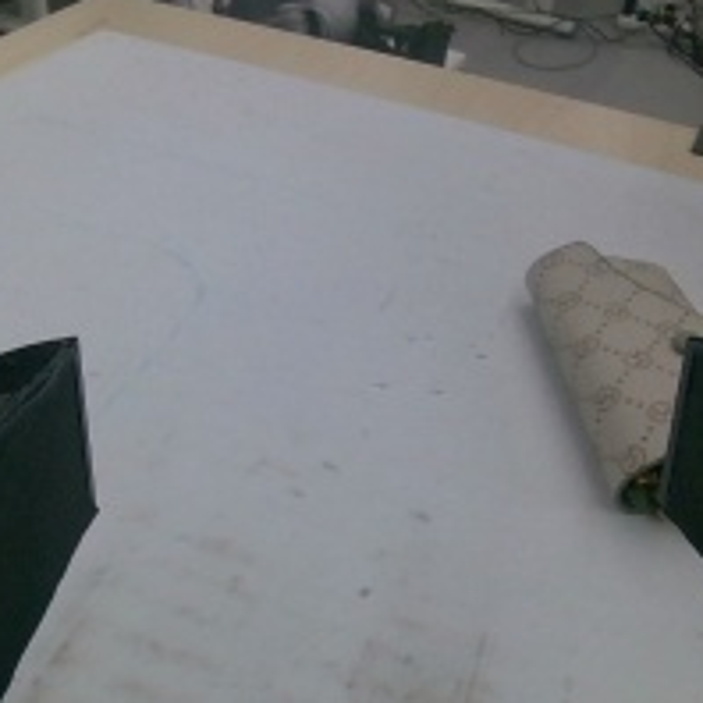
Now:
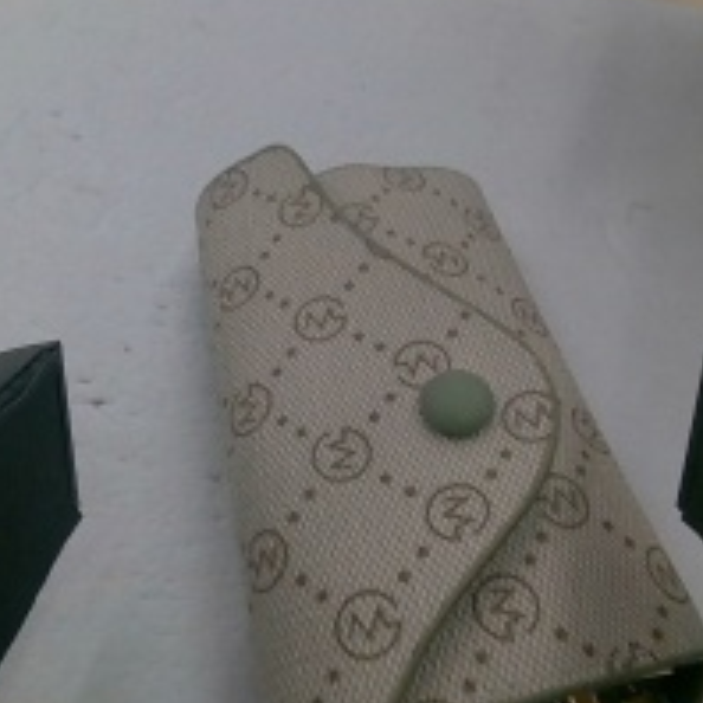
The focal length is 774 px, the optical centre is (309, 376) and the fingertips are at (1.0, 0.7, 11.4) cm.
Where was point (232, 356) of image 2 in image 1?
[571, 327]
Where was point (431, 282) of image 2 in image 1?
[670, 300]
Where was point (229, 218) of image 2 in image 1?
[555, 272]
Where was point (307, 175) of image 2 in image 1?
[598, 255]
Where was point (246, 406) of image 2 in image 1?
[585, 344]
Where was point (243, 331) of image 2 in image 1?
[576, 318]
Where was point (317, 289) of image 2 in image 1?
[613, 300]
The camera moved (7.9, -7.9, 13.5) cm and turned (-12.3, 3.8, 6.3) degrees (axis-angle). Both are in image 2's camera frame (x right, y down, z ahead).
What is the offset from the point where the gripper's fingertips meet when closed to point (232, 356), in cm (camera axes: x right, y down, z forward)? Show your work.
Match in image 1: (571, 327)
Lens distortion: small
Without the rotation = (571, 327) rotated by (12.3, -3.8, -6.3) degrees = (508, 131)
Parallax in x = 508 − 232 = 276 px
Pixels from centre = 508 − 309 = 199 px
Depth = (focal length × move right − pixels from centre × move ahead) ÷ parallax = (774 × 7.9 − 199 × 13.5) ÷ 276 = (6114.6 − 2686.5) ÷ 276 = 3428.1 ÷ 276 = 12.4 cm
Right of the camera = (x − centre x) × depth ÷ focal length = (232 − 309) × 12.4 ÷ 774 = -1.2 cm
Down from the camera = (y − centre y) × depth ÷ focal length = (356 − 376) × 12.4 ÷ 774 = -0.3 cm
From the fingertips = (right, down, depth) − fingertips = (-1.2, -0.3, 12.4) − (1.0, 0.7, 11.4) = (-2.2, -1.0, 1.0) cm
Between the fingers? maybe
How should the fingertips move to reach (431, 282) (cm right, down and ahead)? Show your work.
Match in image 1: (670, 300)
Lens distortion: small
Without the rotation = (670, 300) rotated by (12.3, -3.8, -6.3) degrees = (606, 93)
Parallax in y = 93 − 282 = -189 px
Pixels from centre = 93 − 376 = -283 px
Depth = (focal length × move down − pixels from centre × move ahead) ÷ parallax = (774 × (-7.9) − (-283) × 13.5) ÷ (-189) = (-6114.6 − (-3820.5)) ÷ (-189) = -2294.1 ÷ (-189) = 12.1 cm
Right of the camera = (x − centre x) × depth ÷ focal length = (431 − 309) × 12.1 ÷ 774 = 1.9 cm
Down from the camera = (y − centre y) × depth ÷ focal length = (282 − 376) × 12.1 ÷ 774 = -1.5 cm
From the fingertips = (right, down, depth) − fingertips = (1.9, -1.5, 12.1) − (1.0, 0.7, 11.4) = (0.9, -2.2, 0.7) cm
Between the fingers? no
